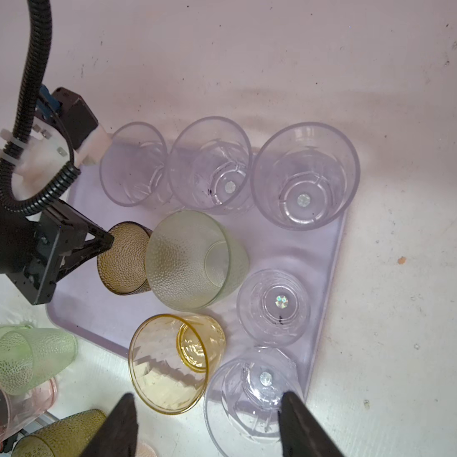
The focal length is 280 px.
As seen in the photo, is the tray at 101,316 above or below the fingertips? The tray at 101,316 appears above the fingertips in the photo.
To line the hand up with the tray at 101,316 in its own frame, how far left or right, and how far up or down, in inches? It's 5.5 inches left and 6.7 inches down.
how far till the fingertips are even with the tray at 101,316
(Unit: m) 0.254 metres in the pointing direction.
